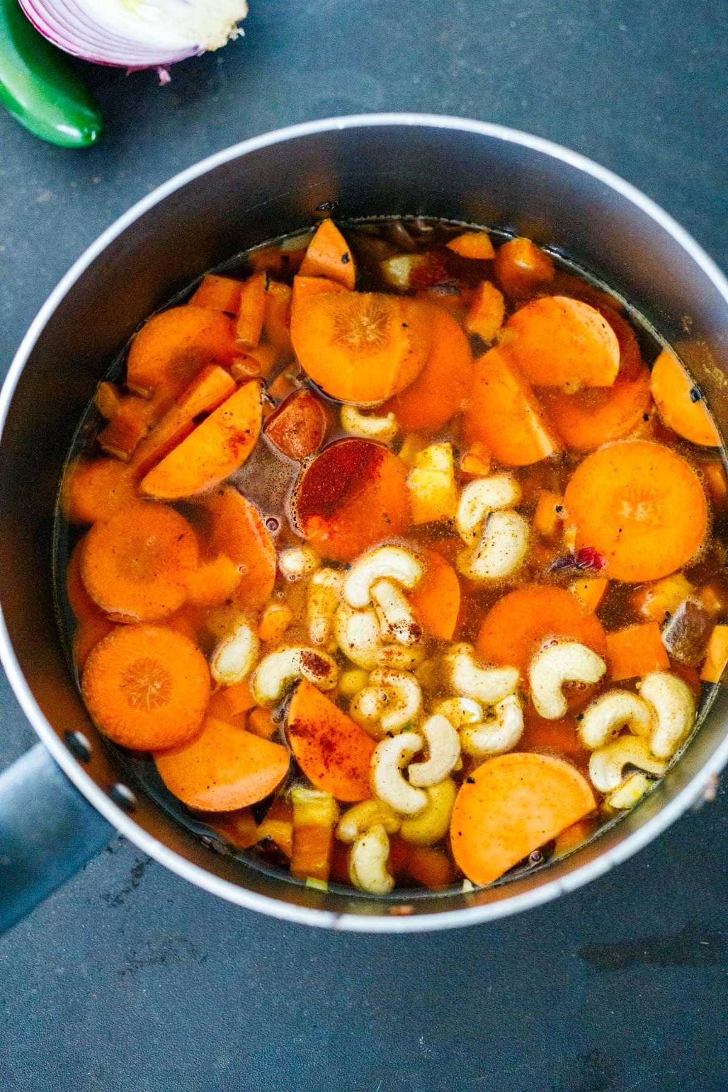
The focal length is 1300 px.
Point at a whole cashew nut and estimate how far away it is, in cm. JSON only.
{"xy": [668, 711], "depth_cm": 36.2}
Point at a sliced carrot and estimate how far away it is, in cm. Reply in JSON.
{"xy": [514, 812], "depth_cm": 35.8}
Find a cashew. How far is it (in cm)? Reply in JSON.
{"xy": [290, 671], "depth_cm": 35.9}
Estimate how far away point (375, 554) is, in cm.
36.4
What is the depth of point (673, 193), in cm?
38.6
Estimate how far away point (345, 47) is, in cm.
38.8
